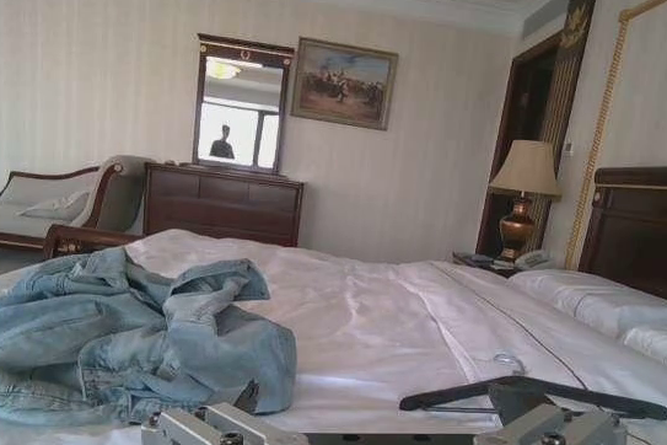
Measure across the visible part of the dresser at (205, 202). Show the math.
Real size ~ 115.6 cm
Edge pixels: (146, 197), (300, 210)
Size in pixels = sqrt((300 - 146)**2 + (210 - 197)**2) = 155 px
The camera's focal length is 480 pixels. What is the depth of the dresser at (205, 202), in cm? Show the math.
Depth = focal length * real size / size in pixels = 480 * 115.6 / 155 = 358.0 cm
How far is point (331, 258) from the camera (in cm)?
214.8
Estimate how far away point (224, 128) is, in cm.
399.2
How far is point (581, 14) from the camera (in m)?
2.954
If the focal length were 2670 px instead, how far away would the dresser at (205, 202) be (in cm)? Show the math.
Depth = focal length * real size / size in pixels = 2670 * 115.6 / 155 = 1991.3 cm
